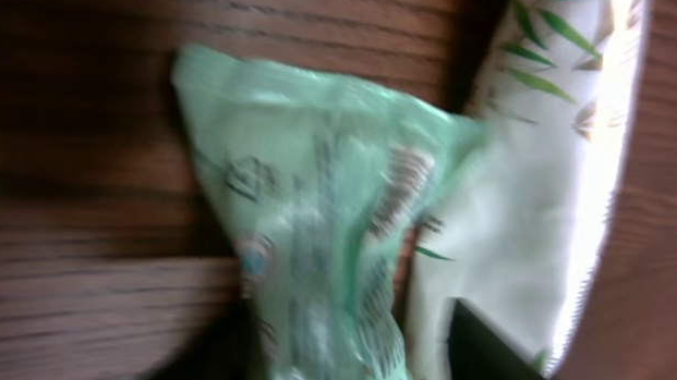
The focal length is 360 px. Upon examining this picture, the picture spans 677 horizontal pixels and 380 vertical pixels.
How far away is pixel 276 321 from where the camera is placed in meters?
0.087

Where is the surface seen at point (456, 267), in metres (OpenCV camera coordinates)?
(0.042, 0.028, 0.125)

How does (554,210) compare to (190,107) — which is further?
(554,210)

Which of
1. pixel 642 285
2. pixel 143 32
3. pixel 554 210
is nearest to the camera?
pixel 143 32

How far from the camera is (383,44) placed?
105 mm

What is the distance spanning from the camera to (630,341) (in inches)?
13.49

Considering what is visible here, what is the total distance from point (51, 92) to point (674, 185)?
348 mm

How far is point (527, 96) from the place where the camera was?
0.095m

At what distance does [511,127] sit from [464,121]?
0.013 m

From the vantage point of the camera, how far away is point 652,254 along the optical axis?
0.921 feet

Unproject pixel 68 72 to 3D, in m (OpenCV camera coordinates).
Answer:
(-0.056, -0.025, 0.074)

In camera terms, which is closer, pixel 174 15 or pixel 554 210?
pixel 174 15

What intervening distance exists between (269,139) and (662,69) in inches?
8.55

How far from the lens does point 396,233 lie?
0.096m

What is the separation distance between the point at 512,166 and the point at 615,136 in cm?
2.6

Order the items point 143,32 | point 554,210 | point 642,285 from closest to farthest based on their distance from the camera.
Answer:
1. point 143,32
2. point 554,210
3. point 642,285

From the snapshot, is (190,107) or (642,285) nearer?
(190,107)

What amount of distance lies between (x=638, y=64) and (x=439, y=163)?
14.7cm

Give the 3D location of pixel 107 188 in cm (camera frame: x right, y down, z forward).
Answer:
(-5.6, 0.0, 8.5)

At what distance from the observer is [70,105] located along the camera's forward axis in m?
0.076

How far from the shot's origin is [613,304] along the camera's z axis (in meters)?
0.281

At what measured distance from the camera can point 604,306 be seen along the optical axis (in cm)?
27.4
